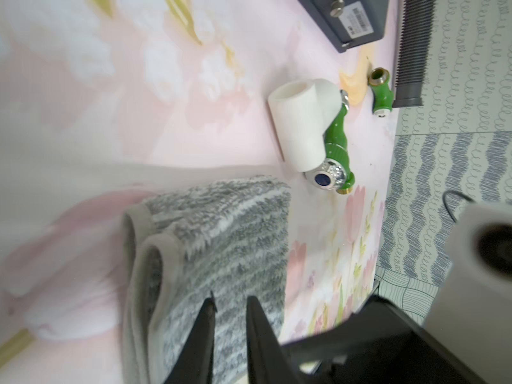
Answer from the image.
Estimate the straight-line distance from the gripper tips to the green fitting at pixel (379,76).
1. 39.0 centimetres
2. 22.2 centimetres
1
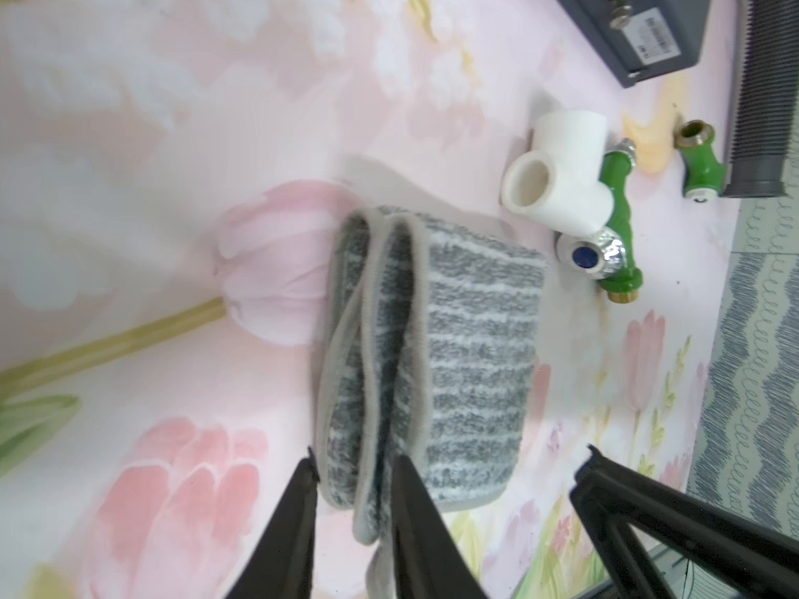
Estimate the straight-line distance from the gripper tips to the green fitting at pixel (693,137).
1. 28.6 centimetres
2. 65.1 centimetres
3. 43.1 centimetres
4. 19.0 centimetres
3
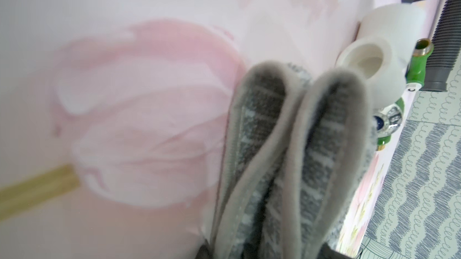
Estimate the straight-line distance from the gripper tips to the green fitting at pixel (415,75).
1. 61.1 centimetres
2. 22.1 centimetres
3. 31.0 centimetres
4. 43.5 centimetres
4
